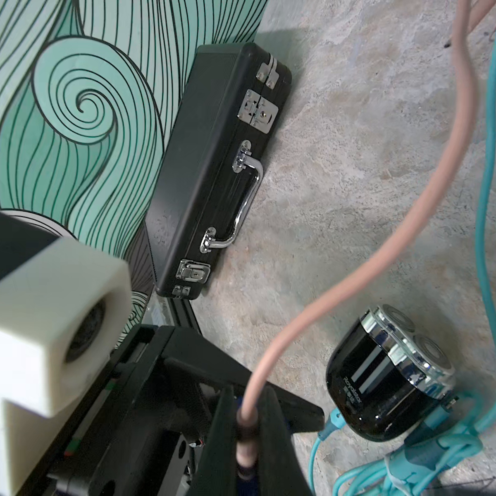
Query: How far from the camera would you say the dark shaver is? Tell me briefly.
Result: From where the picture was taken, the dark shaver is about 15.2 cm away.
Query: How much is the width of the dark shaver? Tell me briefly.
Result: In reality, the dark shaver is 6.8 cm wide.
